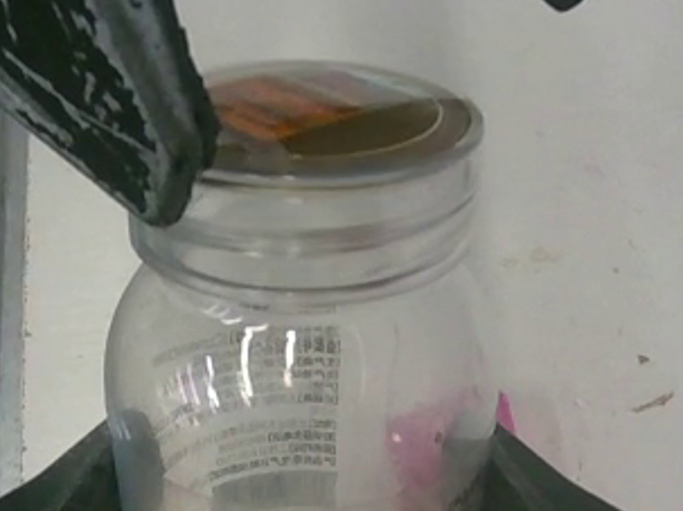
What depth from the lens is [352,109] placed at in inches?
3.75

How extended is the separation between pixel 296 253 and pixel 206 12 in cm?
32.2

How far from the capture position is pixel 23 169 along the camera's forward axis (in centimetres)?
36.6

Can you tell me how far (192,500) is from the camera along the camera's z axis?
100 millimetres

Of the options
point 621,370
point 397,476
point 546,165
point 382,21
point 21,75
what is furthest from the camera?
point 382,21

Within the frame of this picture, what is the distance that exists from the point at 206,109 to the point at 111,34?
0.036ft

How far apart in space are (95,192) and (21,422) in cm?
9.7

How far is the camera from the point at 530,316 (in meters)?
0.327

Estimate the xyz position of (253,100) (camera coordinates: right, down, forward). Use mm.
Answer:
(-10, -17, 98)

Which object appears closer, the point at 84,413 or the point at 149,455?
the point at 149,455

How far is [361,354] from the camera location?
9.5cm

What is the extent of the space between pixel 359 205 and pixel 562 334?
25.3 centimetres

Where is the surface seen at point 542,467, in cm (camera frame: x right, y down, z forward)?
(2.6, 2.8, 11.5)

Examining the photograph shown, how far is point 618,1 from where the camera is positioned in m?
0.378

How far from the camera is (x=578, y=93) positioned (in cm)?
36.2

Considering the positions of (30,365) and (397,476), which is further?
(30,365)

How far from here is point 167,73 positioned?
0.073 metres
